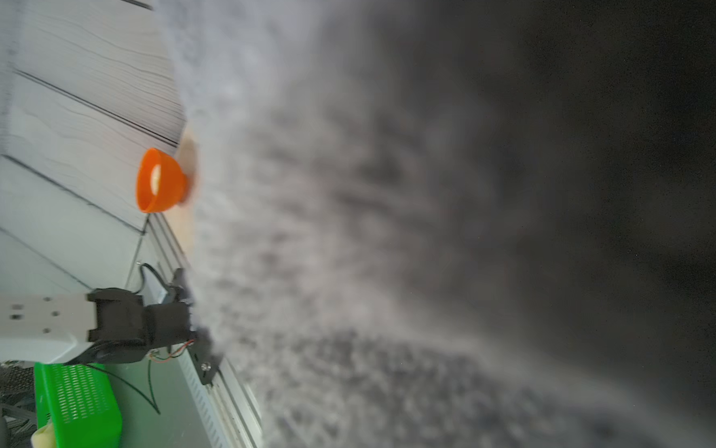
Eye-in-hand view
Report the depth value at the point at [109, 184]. Close to 53.4 cm.
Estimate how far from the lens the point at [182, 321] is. Around 40.4 cm.
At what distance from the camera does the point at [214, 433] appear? 38.4 cm or so.
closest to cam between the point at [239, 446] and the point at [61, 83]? The point at [239, 446] is in front.
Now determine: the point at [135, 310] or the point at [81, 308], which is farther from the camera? The point at [135, 310].
